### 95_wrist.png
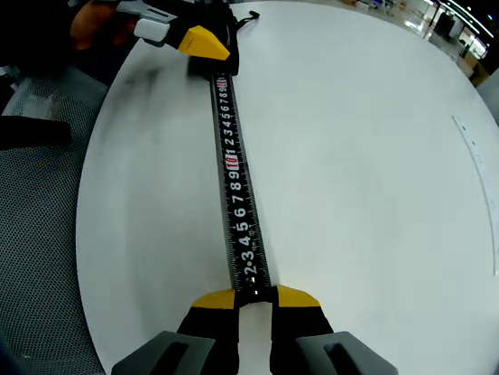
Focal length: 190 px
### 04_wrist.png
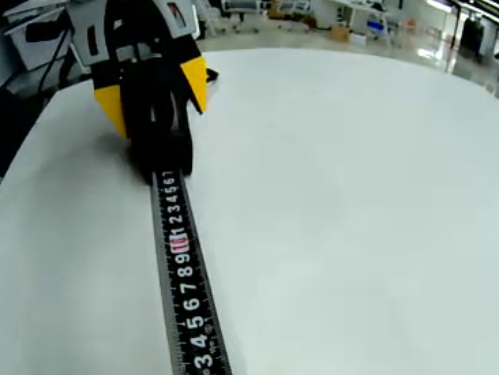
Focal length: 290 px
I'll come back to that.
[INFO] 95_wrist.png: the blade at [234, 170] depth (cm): 13.6
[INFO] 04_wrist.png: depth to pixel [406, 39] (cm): 384.9
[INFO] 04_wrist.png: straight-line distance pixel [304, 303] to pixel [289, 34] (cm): 406.4
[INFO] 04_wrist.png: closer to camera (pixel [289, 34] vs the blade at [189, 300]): blade at [189, 300]
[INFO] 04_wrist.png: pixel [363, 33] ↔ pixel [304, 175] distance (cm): 441.9
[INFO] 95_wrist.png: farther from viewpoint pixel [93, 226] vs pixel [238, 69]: pixel [238, 69]
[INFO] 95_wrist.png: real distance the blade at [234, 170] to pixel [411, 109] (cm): 24.1
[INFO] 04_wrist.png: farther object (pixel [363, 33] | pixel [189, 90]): pixel [363, 33]
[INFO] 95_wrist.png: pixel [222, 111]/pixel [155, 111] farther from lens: pixel [155, 111]
